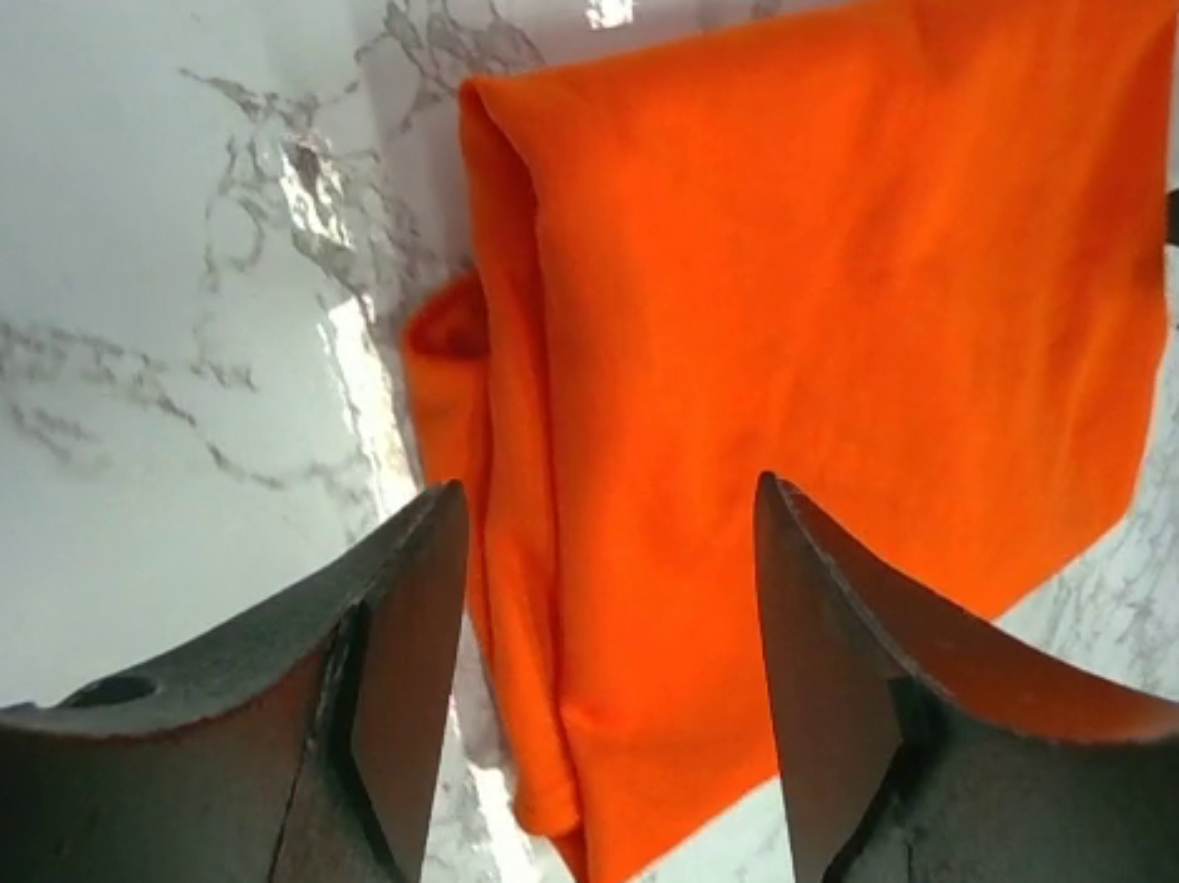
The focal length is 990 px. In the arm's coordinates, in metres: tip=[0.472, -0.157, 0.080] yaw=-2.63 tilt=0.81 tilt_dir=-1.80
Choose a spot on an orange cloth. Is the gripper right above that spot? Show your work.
Orange cloth: pixel (844, 249)
Going straight down, the gripper lands at: (452, 407)
Gap right in the image ≈ 0.091 m
Gap up in the image ≈ 0.022 m
Image right, in the arm's axes = (cos(yaw), sin(yaw)) = (cos(-2.63), sin(-2.63)) = (-0.872, -0.490)
Image up, in the arm's axes = (-sin(yaw), cos(yaw)) = (0.490, -0.872)
Move = gap right · image right + gap up · image up = 0.091 · (-0.872, -0.490) + 0.022 · (0.490, -0.872) = (-0.069, -0.064) m
Target = tip + move = (0.472, -0.157) + (-0.069, -0.064) = (0.403, -0.221) m
Distance to move = √((-0.069)² + (-0.064)²) = 0.094 m
Lined up (within 0.02 m)? 0.094 ≥ 0.02, so no
